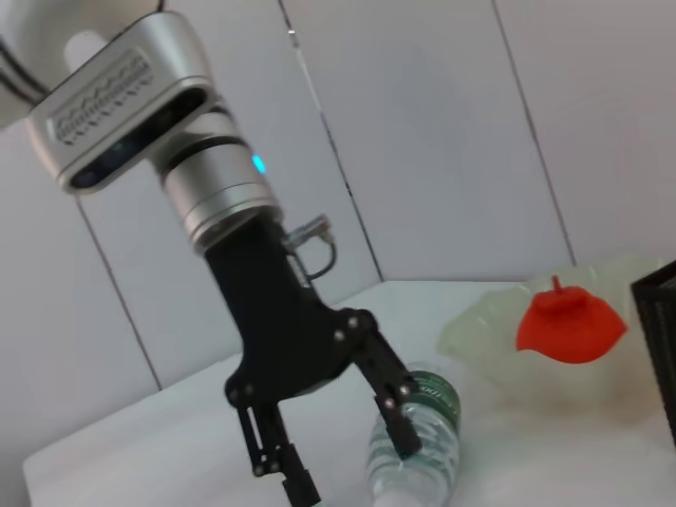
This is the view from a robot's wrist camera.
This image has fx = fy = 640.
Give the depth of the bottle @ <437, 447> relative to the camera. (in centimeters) It's roughly 41.6 cm from the lens.
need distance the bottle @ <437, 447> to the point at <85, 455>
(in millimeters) Around 520 mm, point to point.
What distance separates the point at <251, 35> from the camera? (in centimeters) That's 101.7 cm.
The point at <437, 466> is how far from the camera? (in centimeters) Close to 40.4 cm.
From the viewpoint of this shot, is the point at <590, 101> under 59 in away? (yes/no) yes
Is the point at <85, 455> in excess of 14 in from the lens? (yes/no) yes
